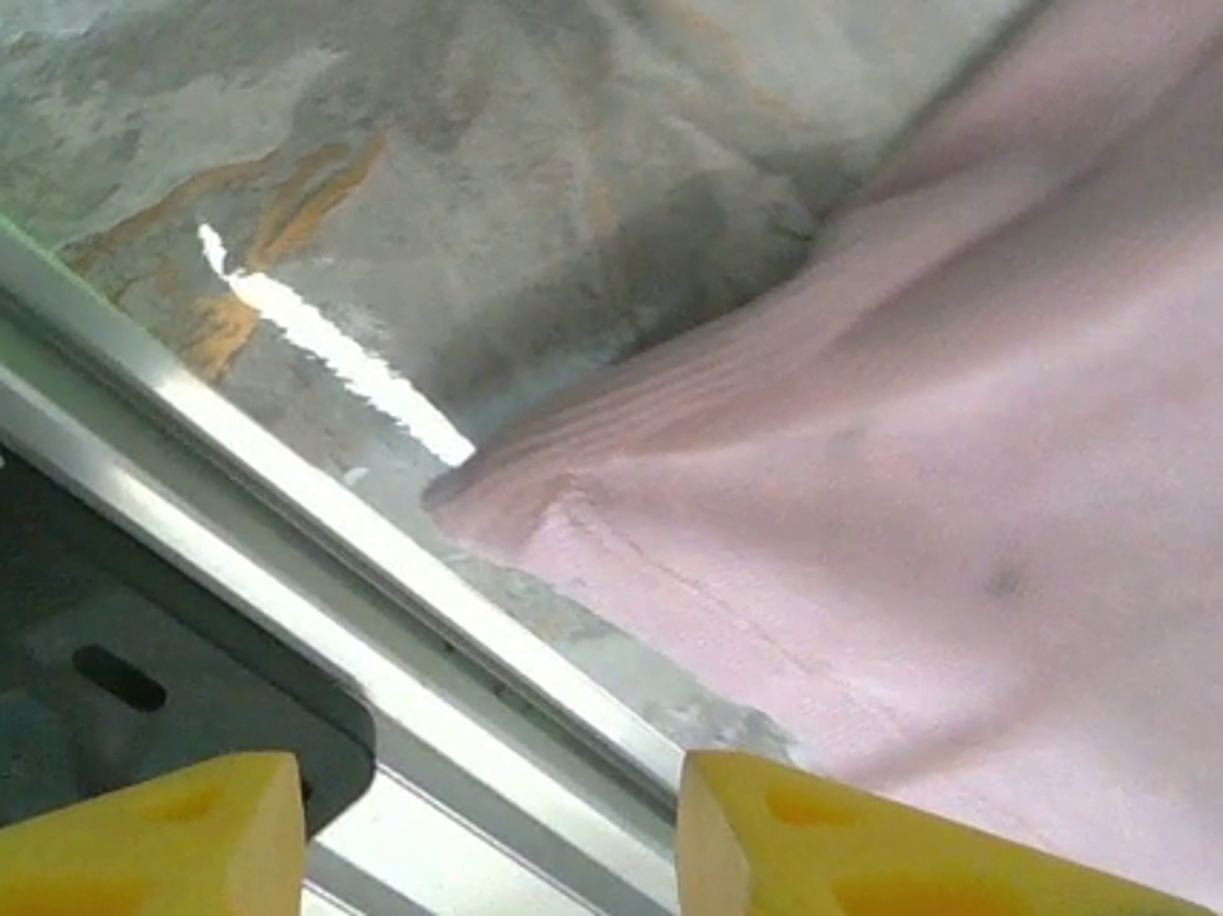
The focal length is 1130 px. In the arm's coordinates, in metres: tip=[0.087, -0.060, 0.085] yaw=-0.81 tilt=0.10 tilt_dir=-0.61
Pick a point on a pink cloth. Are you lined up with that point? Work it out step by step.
Pink cloth: pixel (1006, 503)
Spot straight below the gripper: (434, 408)
Error right in the image ≈ 0.091 m
Error up in the image ≈ -0.022 m
Image right, in the arm's axes = (cos(yaw), sin(yaw)) = (cos(-0.81), sin(-0.81)) = (0.689, -0.724)
Image up, in the arm's axes = (-sin(yaw), cos(yaw)) = (0.724, 0.689)
Move = error right * image right + error up * image up = 0.091 * (0.689, -0.724) + (-0.022) * (0.724, 0.689) = (0.047, -0.081) m
Target = tip + move = (0.087, -0.060) + (0.047, -0.081) = (0.134, -0.141) m
Length of the move = sqrt(0.047^2 + (-0.081)^2) = 0.094 m
Lined up (within 0.02 m)? 0.094 >= 0.02, so no
